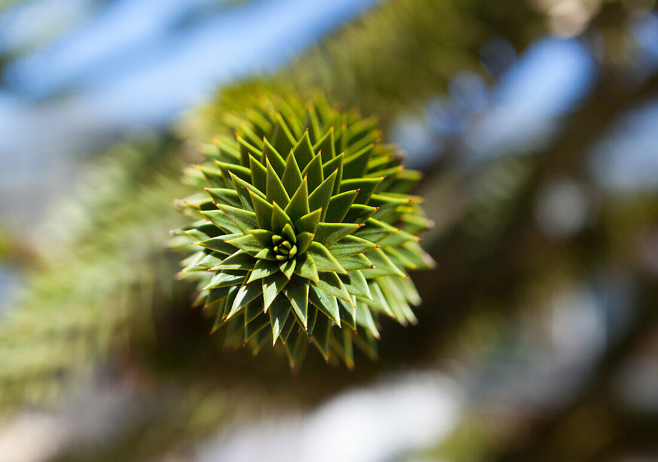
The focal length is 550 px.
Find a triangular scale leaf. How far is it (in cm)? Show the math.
Pixel: (278, 316)
Endpoints: (273, 345), (282, 294)
Apparent size = sqrt((282 - 273)^2 + (345 - 294)^2) = 52 px
Real size: about 1.5 cm
Depth = focal length * real size / apparent size = 550 * 1.5 / 52 = 15.9 cm
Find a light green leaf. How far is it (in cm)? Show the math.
Pixel: (323, 192)
Endpoints: (313, 209), (337, 169)
Apparent size = sqrt((337 - 313)^2 + (209 - 169)^2) = 47 px
Real size: about 1.5 cm
Depth = focal length * real size / apparent size = 550 * 1.5 / 47 = 17.6 cm
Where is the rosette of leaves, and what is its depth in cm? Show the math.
Pixel: (302, 230)
Endpoints: (265, 99), (348, 365)
Apparent size = sqrt((348 - 265)^2 + (365 - 99)^2) = 279 px
Real size: about 8.7 cm
Depth = focal length * real size / apparent size = 550 * 8.7 / 279 = 17.2 cm
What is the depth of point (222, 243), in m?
0.165
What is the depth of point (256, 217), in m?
0.167
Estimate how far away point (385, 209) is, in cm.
17.8
